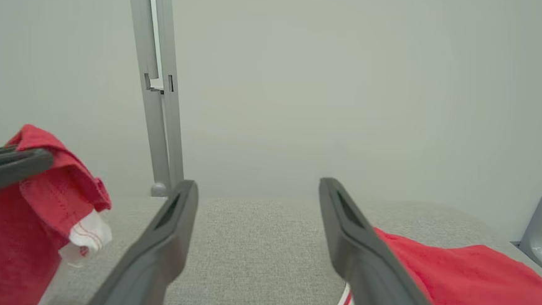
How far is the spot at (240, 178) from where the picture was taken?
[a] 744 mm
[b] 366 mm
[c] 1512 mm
a
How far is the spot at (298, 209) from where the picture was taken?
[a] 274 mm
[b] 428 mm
b
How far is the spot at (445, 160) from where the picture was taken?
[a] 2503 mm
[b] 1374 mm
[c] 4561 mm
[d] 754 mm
d
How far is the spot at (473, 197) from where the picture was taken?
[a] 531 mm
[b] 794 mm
b
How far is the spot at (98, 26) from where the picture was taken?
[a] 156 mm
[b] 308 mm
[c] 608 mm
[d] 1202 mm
c
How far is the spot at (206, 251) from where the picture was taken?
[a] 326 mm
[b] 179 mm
a
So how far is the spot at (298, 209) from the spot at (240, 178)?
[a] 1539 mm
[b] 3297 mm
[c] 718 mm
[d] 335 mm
d
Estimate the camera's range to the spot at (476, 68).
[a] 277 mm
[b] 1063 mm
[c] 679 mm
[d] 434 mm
c
